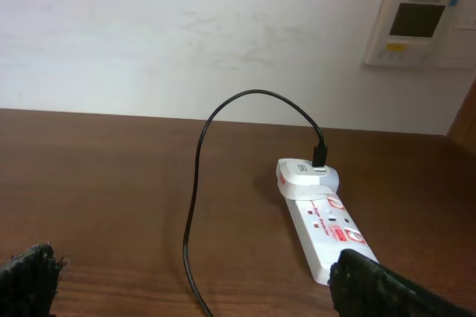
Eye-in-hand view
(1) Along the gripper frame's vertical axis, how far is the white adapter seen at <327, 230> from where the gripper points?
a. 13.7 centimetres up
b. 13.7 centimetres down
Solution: b.
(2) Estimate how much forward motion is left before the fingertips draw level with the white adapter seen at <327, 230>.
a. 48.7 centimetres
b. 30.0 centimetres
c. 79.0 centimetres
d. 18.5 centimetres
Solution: d.
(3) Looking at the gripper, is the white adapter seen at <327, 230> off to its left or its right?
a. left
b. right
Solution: b.
